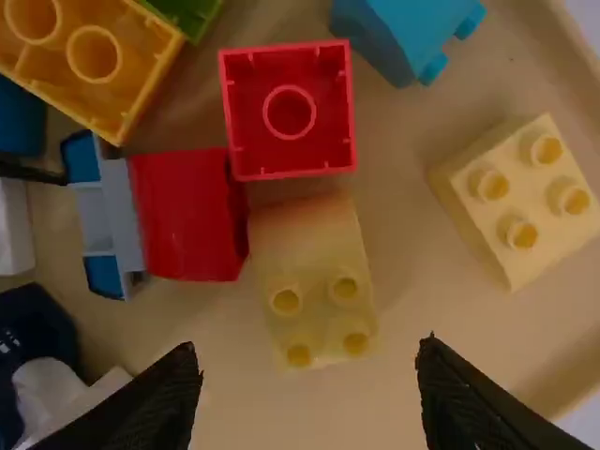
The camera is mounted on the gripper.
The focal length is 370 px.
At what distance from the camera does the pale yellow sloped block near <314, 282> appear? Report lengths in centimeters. about 10.1 cm
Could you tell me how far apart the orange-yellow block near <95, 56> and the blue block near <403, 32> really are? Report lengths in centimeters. about 7.7 cm
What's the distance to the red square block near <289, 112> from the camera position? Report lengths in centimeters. about 9.6 cm
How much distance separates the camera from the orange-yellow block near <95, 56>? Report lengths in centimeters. about 9.2 cm
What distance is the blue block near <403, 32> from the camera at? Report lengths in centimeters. about 8.7 cm
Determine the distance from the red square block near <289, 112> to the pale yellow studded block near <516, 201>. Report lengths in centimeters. about 6.7 cm
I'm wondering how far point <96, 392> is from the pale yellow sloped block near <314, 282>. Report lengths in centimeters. about 8.0 cm
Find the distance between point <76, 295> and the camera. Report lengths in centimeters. about 12.3 cm
